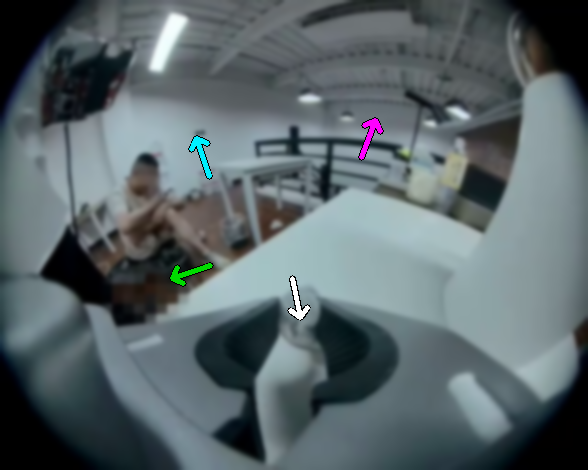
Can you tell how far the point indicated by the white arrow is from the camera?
Approx. 0.11m.

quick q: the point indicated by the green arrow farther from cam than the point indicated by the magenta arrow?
Nope.

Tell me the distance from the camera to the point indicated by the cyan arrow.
Approx. 2.35m.

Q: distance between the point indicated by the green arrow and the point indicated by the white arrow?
Approx. 1.11m.

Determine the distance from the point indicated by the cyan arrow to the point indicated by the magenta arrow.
Approx. 5.53m.

